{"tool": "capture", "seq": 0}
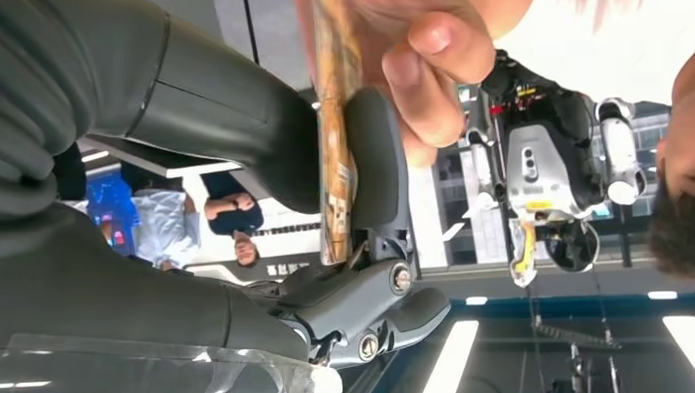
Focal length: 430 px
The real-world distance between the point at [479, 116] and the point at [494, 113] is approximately 0.09 metres.
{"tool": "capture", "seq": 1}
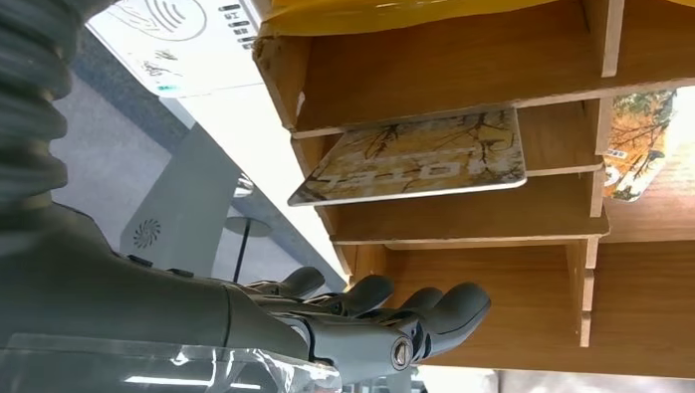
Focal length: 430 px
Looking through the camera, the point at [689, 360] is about 0.17 metres away.
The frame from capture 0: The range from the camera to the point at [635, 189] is 1.38 metres.
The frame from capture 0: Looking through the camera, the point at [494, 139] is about 1.75 metres away.
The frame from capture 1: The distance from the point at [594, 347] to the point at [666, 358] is 0.03 metres.
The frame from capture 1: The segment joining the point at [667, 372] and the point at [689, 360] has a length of 0.01 metres.
